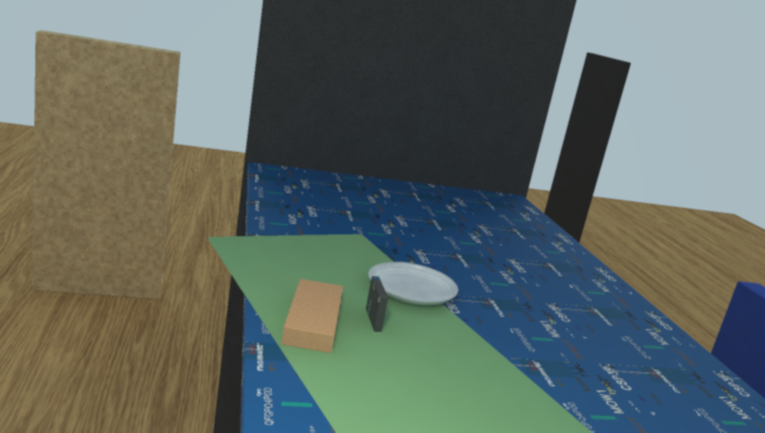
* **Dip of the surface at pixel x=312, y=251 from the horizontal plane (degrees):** 0
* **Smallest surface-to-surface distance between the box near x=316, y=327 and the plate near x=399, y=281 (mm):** 66
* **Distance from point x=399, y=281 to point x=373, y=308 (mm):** 165
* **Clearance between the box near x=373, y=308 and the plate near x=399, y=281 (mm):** 37
